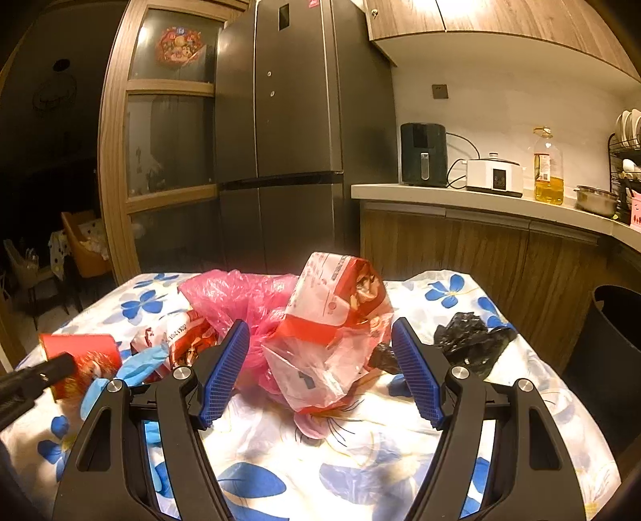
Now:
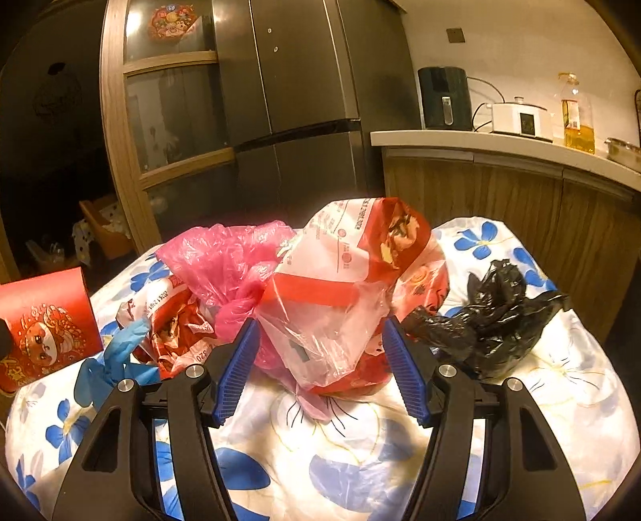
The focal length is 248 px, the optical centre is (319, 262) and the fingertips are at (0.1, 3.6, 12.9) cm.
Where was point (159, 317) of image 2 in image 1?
[179, 347]
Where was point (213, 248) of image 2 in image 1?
[237, 291]
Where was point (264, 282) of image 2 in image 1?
[280, 322]
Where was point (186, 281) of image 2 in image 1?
[206, 316]
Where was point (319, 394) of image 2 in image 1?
[320, 415]
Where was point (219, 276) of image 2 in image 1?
[241, 315]
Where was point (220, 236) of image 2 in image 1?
[238, 280]
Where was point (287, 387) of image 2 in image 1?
[292, 410]
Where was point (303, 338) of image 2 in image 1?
[306, 369]
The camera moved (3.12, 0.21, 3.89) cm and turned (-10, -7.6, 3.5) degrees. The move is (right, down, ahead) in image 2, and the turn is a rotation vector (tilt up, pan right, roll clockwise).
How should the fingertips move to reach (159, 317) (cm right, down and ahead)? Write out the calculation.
Match in image 1: (179, 347)
Lens distortion: too large to triangulate
Estimated depth ≈ 14.8 cm
Right of the camera ≈ -11.5 cm
Down from the camera ≈ 3.9 cm
Offset = (right, down, depth) - fingertips = (-11.5, 3.9, 14.8) - (0.1, 3.6, 12.9) = (-11.6, 0.3, 1.9) cm
Would the fingertips close on that exact spot? no
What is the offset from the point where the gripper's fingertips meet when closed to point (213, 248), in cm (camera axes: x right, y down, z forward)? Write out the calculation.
Match in image 1: (237, 291)
Lens distortion: small
Without the rotation = (237, 291) rotated by (10, 7.6, -3.5) degrees = (273, 251)
Shift in x = 273 - 213 = 60 px
Pixels from centre = 273 - 319 = -46 px
Depth = (focal length * move right - pixels from centre * move ahead) / shift = (248 * 3.12 - (-46) * 3.89) / 60 = (773.76 - (-178.94)) / 60 = 952.7 / 60 = 15.9 cm
Right of the camera ≈ -7.2 cm
Down from the camera ≈ -1.0 cm
Offset = (right, down, depth) - fingertips = (-7.2, -1.0, 15.9) - (0.1, 3.6, 12.9) = (-7.3, -4.6, 3.0) cm
Would the fingertips close on that exact spot? no
